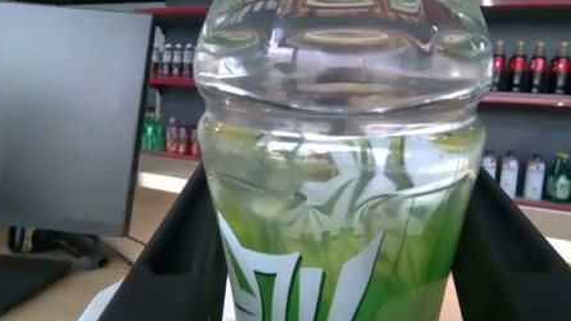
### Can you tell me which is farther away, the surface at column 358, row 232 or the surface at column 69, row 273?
The surface at column 69, row 273

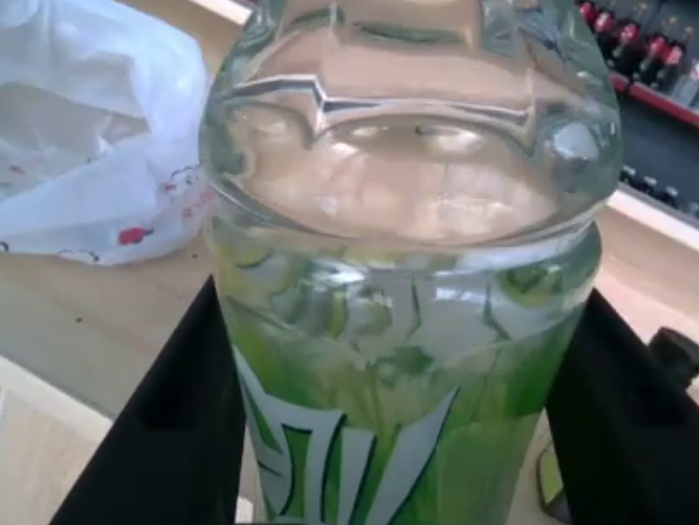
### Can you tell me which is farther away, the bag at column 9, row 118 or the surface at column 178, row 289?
The bag at column 9, row 118

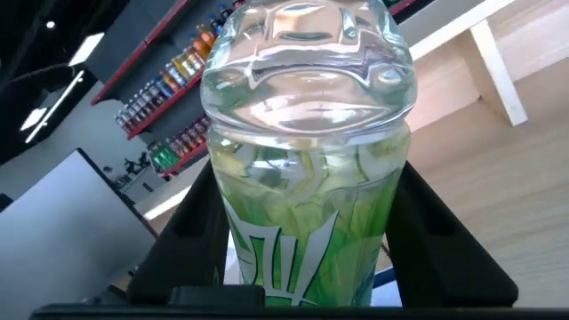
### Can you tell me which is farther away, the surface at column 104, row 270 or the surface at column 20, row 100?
The surface at column 20, row 100

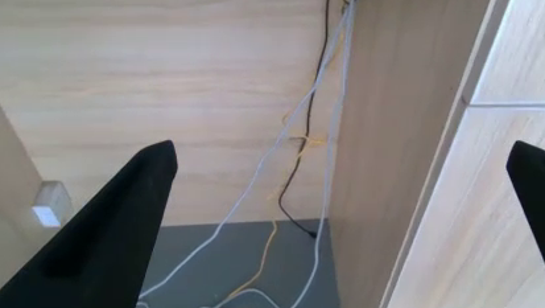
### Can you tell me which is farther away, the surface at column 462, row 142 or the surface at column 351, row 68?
The surface at column 351, row 68

